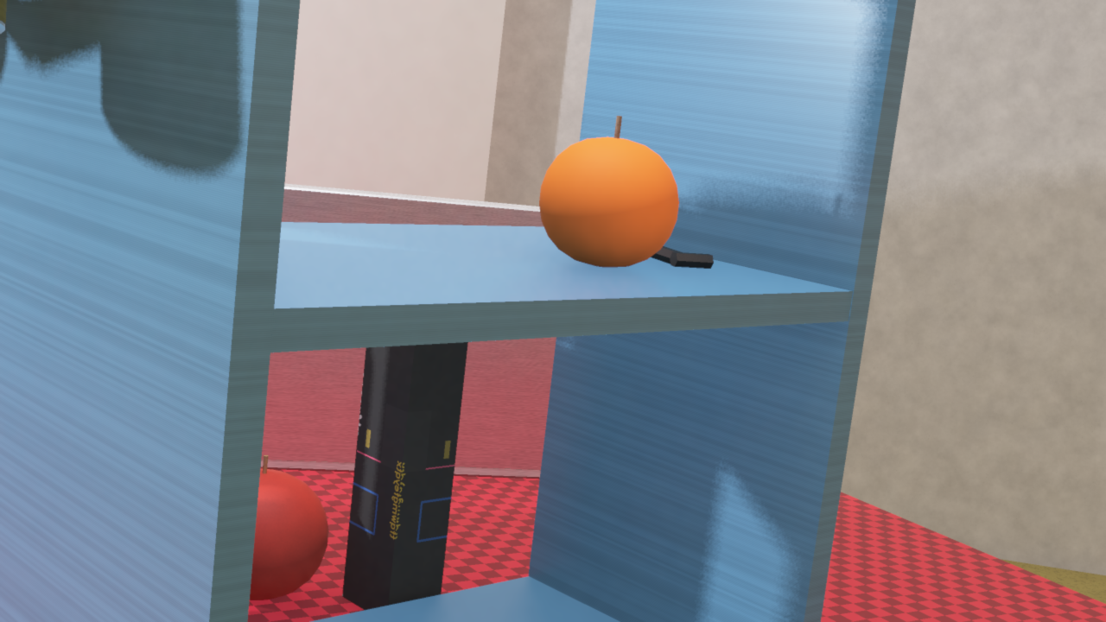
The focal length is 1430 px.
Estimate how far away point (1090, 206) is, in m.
3.155
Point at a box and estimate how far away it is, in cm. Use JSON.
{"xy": [403, 472], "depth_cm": 77.3}
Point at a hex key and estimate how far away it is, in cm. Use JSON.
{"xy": [683, 258], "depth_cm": 68.6}
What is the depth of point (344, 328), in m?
0.478
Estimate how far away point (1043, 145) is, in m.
3.152
